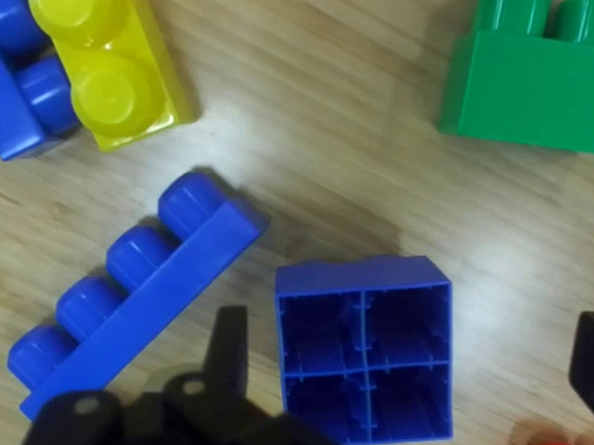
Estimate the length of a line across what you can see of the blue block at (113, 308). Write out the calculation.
True size ≈ 12.1 cm
Opposite edges: (30, 390), (228, 197)
Size in pixels = √((228 − 30)² + (390 − 197)²) = 277 px
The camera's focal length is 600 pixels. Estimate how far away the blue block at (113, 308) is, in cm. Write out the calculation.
Distance = focal length × true size / size in pixels = 600 × 12.1 / 277 = 26.2 cm
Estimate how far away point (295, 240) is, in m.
0.27
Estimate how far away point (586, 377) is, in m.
0.15
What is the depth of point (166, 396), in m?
0.11
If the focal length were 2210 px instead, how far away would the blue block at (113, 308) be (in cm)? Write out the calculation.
Distance = focal length × true size / size in pixels = 2210 × 12.1 / 277 = 96.5 cm
